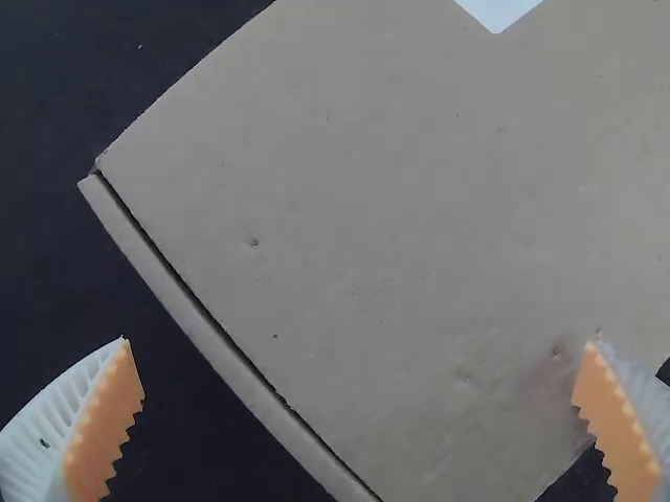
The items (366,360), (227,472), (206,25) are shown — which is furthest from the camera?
(206,25)

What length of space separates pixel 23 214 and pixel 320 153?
0.572 feet

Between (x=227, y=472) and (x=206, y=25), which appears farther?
(x=206, y=25)

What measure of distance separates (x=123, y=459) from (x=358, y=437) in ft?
0.44

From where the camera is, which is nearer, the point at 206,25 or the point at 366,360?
the point at 366,360

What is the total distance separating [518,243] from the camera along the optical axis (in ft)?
0.42

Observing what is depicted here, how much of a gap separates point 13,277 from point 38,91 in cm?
9.4

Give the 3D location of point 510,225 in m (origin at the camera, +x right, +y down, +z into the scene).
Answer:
(0.034, -0.008, 0.128)

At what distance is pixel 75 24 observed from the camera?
24.0 cm

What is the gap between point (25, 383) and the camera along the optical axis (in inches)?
8.28

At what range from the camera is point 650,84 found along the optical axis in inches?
5.28

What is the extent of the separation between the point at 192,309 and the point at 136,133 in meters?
0.05

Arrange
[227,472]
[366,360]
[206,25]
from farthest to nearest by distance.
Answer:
[206,25]
[227,472]
[366,360]

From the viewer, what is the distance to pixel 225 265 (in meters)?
0.13

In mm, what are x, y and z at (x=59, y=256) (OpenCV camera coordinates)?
(-131, -2, 218)

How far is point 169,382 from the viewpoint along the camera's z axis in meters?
0.21

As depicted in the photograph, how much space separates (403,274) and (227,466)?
11.9 centimetres

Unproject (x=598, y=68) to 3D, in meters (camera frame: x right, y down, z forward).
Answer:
(0.064, -0.052, 0.135)

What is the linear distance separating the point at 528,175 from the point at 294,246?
57mm

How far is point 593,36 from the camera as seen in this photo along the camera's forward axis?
5.39 inches

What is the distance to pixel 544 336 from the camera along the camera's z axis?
12.4 cm

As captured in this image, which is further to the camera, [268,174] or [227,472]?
[227,472]

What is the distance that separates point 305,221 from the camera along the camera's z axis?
0.13 m
